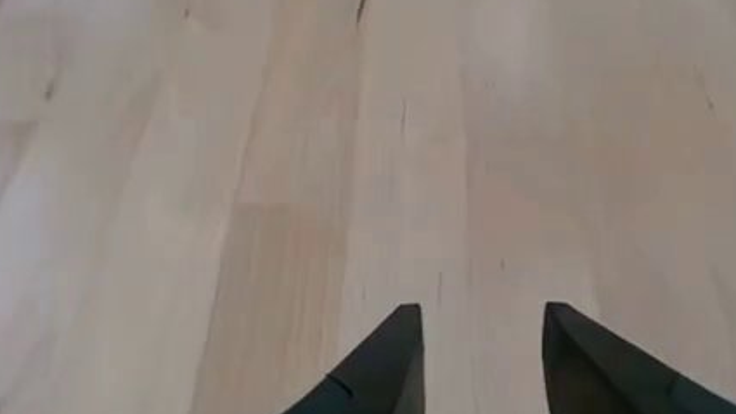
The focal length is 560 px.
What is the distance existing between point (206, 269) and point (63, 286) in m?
0.053

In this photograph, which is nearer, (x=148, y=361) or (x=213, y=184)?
(x=148, y=361)

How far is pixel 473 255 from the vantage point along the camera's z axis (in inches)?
8.40

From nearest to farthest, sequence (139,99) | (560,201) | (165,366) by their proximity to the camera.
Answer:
(165,366), (560,201), (139,99)

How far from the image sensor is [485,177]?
9.19 inches

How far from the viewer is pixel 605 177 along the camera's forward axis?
22.9 centimetres

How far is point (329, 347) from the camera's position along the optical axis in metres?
0.198

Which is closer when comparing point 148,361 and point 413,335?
point 413,335

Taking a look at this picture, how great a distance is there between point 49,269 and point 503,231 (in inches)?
6.85

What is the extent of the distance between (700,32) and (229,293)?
0.257 meters

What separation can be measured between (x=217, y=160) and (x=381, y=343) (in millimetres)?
181

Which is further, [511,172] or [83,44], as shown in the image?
[83,44]

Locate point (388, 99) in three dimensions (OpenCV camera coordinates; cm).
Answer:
(1.0, -4.9, 26.1)

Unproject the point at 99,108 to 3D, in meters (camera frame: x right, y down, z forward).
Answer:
(-0.120, -0.044, 0.271)

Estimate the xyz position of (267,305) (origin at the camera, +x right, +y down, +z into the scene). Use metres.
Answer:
(-0.036, 0.036, 0.209)

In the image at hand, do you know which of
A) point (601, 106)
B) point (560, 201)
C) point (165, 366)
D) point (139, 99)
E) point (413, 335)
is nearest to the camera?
point (413, 335)

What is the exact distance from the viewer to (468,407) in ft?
0.596

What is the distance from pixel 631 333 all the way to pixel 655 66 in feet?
0.460

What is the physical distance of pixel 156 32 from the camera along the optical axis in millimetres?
297

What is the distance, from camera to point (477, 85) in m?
0.262

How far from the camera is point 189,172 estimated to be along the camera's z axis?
0.246m

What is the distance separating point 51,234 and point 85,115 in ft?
0.205

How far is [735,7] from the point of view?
28.1cm
